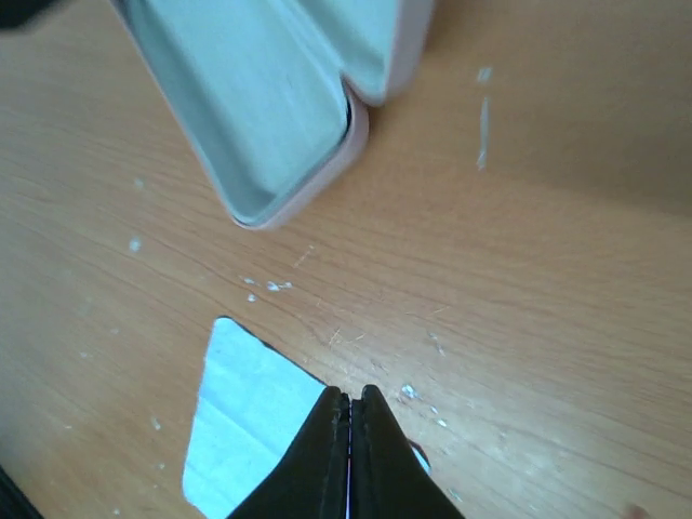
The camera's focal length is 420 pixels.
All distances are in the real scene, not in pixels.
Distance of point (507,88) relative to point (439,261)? 6.5 centimetres
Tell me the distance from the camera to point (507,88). 14.0 centimetres
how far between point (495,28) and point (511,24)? 0.5 centimetres
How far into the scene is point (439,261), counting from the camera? 16.2 centimetres
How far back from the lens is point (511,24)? 13.7 centimetres
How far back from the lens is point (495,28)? 13.9 centimetres
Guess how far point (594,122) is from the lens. 12.9 centimetres
